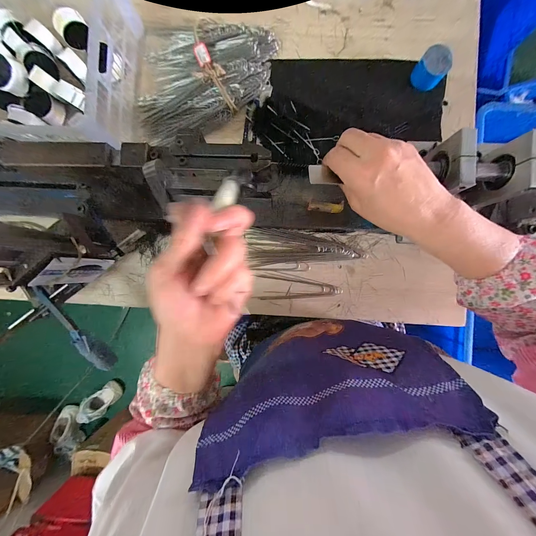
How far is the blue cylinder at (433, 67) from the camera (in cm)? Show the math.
Opposite edges: (448, 47), (415, 89)
Physical size ~ 9.1 cm
Size in the image = sqrt((448 - 415)**2 + (89 - 47)**2) = 53 px
Focal length ~ 230 px
Distance from the camera = focal length * physical size / size in the image = 230 * 9.1 / 53 = 39.5 cm
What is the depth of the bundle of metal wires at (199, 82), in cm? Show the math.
Opposite edges: (141, 85), (270, 84)
Physical size ~ 22.9 cm
Size in the image = sqrt((270 - 141)**2 + (85 - 84)**2) = 129 px
Distance from the camera = focal length * physical size / size in the image = 230 * 22.9 / 129 = 40.8 cm
